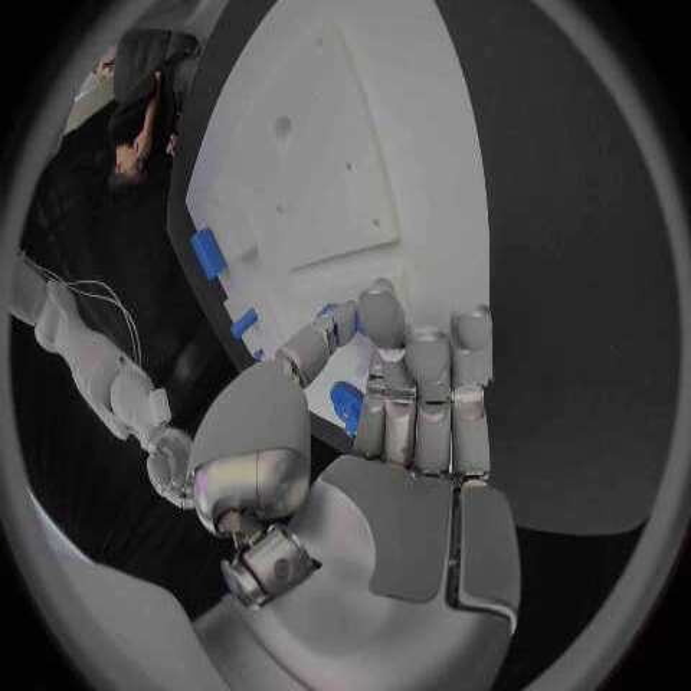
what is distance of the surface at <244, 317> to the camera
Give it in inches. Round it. Depth: 9 in.
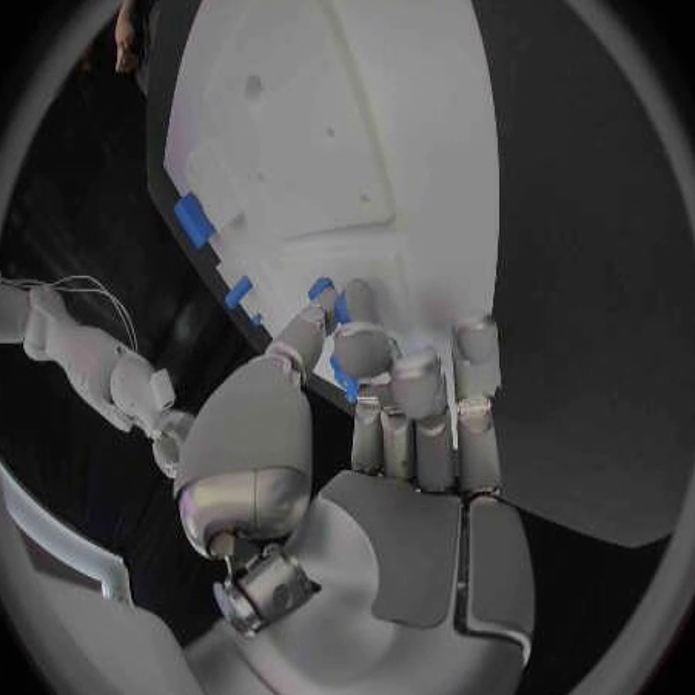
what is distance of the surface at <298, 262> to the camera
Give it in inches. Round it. Depth: 7 in.
